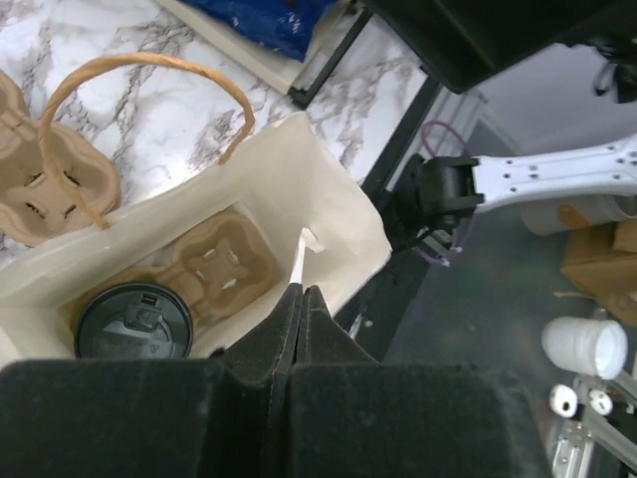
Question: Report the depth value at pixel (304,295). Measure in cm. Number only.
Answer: 12.9

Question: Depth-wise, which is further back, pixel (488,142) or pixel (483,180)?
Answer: pixel (488,142)

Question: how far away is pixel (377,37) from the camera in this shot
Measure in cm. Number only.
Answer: 65.1

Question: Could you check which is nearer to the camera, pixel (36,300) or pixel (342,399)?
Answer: pixel (342,399)

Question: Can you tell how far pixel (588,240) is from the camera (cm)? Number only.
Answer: 71.1

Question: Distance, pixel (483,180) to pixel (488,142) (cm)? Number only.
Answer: 29.6

